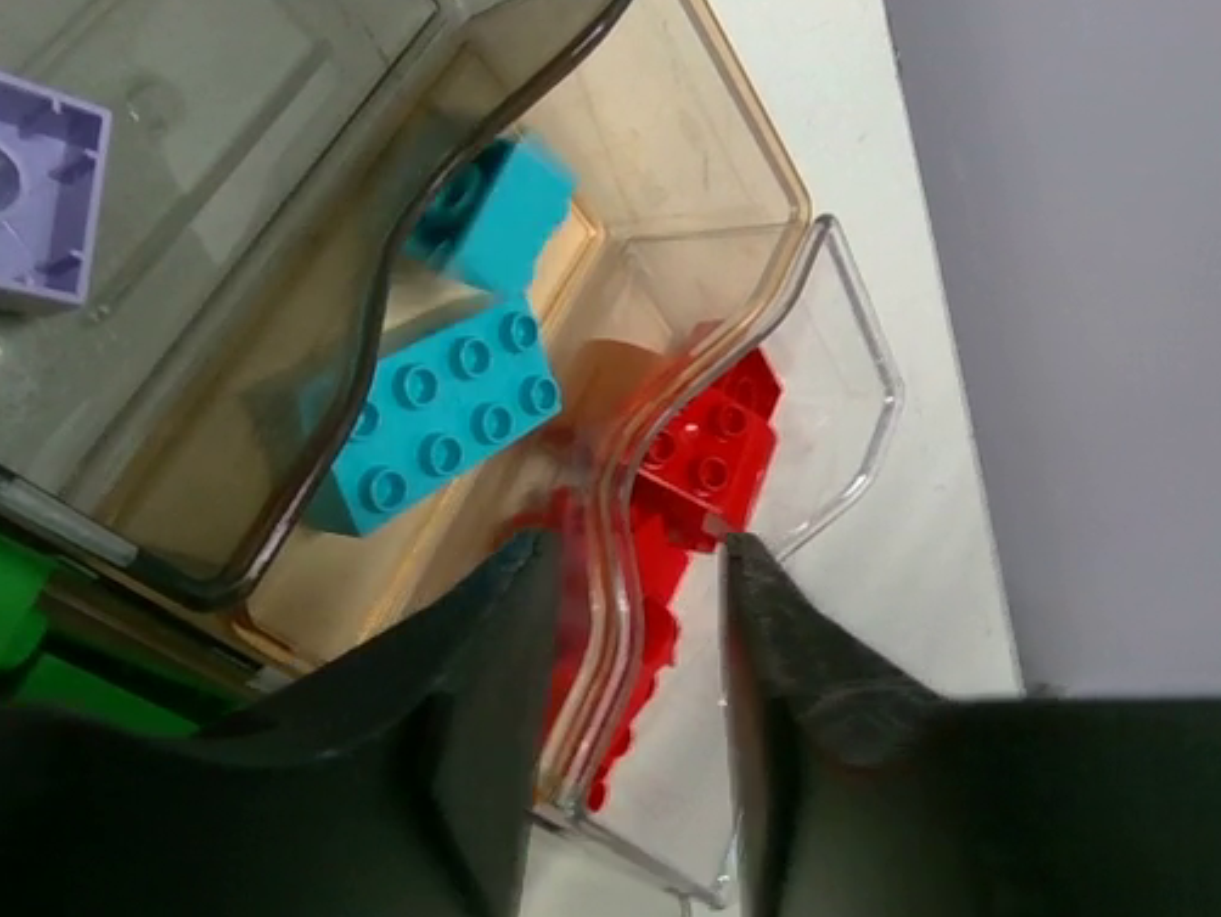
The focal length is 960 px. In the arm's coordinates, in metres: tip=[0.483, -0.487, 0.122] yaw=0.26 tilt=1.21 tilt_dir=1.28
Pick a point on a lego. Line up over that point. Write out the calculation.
Lego: pixel (10, 149)
Spot straight below the gripper: (351, 534)
Error right in the picture ~ -0.064 m
Error up in the picture ~ 0.060 m
Picture right, in the arm's axes = (cos(yaw), sin(yaw)) = (cos(0.26), sin(0.26)) = (0.966, 0.257)
Picture up, in the arm's axes = (-sin(yaw), cos(yaw)) = (-0.257, 0.966)
Move = error right * picture right + error up * picture up = -0.064 * (0.966, 0.257) + 0.060 * (-0.257, 0.966) = (-0.077, 0.042) m
Target = tip + move = (0.483, -0.487) + (-0.077, 0.042) = (0.406, -0.445) m
Distance to move = sqrt((-0.077)**2 + 0.042**2) = 0.088 m
Already lined up (within 0.02 m)? 0.088 >= 0.02, so no
